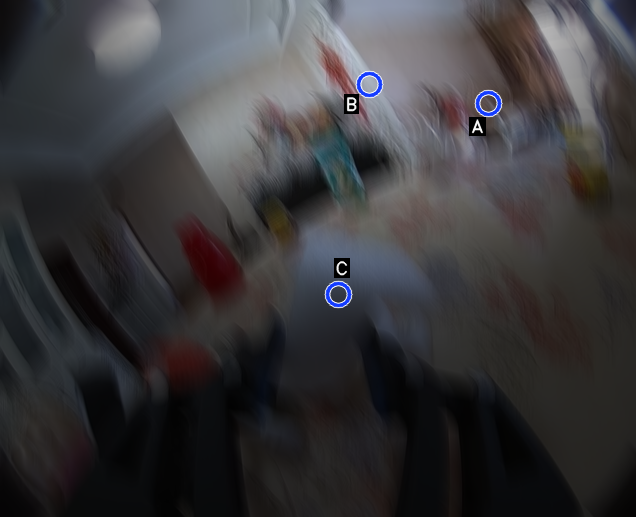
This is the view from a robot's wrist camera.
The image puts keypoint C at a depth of 0.1 m.
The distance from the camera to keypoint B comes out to 1.9 m.
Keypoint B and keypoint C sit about 2.5 m from each other.
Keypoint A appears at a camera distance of 2.9 m.
